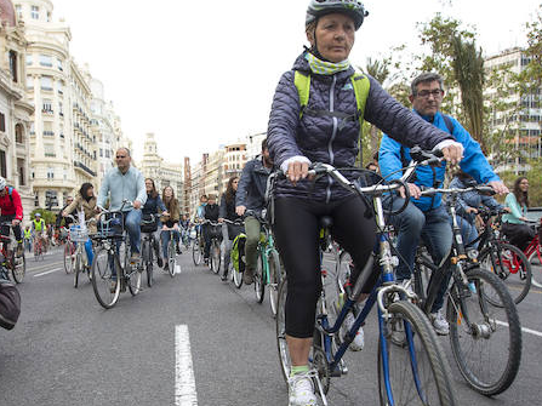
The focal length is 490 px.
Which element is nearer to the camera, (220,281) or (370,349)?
(370,349)

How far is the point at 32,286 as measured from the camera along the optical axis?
8.82m

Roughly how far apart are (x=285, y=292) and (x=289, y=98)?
1.08 meters

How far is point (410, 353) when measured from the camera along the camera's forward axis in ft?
6.03

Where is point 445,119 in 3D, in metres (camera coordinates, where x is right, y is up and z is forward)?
(1.53, 0.73, 4.60)

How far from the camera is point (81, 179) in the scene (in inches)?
2804

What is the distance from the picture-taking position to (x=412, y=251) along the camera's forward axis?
403 centimetres

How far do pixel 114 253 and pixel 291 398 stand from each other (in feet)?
15.6

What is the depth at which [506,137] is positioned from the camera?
28192mm

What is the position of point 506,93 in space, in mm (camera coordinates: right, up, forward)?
(11690, 5384, 26398)

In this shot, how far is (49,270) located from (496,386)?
12505 mm

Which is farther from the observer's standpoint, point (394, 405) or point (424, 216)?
point (424, 216)

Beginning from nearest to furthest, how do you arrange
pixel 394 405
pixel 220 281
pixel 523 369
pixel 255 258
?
pixel 394 405
pixel 523 369
pixel 255 258
pixel 220 281

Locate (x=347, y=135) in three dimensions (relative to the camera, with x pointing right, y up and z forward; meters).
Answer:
(0.39, 0.35, 2.69)

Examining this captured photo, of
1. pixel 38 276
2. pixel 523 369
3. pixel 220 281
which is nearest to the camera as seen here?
pixel 523 369

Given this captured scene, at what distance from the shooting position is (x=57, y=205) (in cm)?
5778

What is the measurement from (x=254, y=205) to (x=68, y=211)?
3531 mm

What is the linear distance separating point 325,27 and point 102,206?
546 cm

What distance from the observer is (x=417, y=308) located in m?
1.89

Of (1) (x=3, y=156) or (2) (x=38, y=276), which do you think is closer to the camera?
(2) (x=38, y=276)

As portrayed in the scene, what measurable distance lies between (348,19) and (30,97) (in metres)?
69.5

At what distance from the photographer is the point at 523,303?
6.42 meters

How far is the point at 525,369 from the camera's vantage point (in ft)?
12.0
